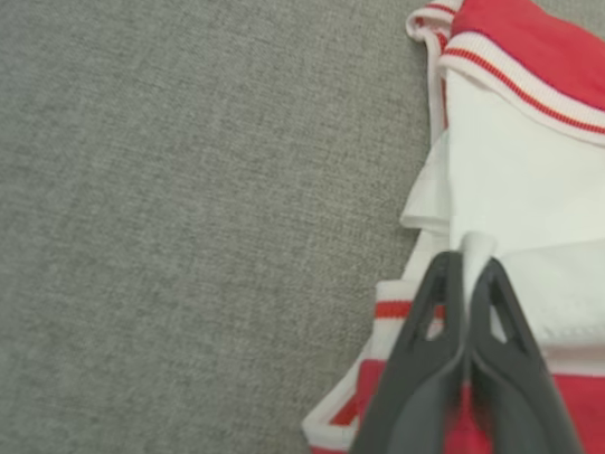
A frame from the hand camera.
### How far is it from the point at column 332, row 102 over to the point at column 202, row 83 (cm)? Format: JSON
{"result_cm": 3.4}

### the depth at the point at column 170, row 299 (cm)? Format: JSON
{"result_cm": 12.5}

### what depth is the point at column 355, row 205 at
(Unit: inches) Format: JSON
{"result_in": 5.5}

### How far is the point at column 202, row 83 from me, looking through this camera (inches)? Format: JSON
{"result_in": 6.1}

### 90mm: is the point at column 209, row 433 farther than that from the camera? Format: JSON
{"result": true}

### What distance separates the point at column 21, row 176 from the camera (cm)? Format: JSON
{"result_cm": 13.7}

